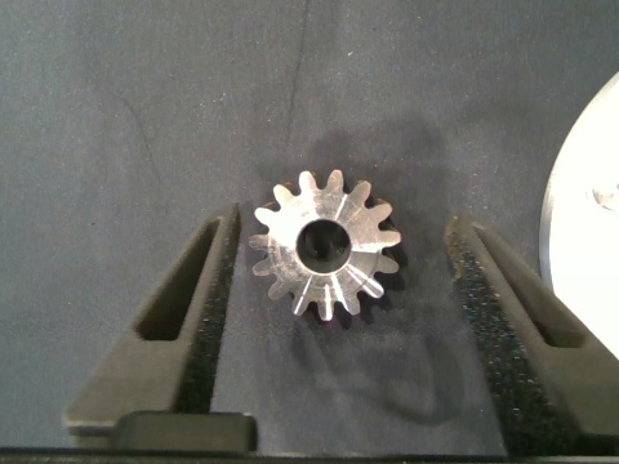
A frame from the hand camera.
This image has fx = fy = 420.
1. Quick one: depth of point (x=168, y=156)?
A) 1.4 cm B) 6.4 cm C) 14.0 cm D) 3.0 cm
C
2. So how far away from us is point (x=112, y=21) in this picture?
A) 13.5 cm B) 9.5 cm
A
3. What's the additional depth of point (x=458, y=172) compared with point (x=212, y=263)?
A) 2.4 cm B) 1.4 cm C) 3.9 cm
C
4. How far back from the lens is the loose planetary gear @ (x=325, y=245)?
A) 7.0 cm B) 13.1 cm
B
5. Check: point (x=364, y=138) nearer than 28 cm to camera?
A) Yes B) No
A
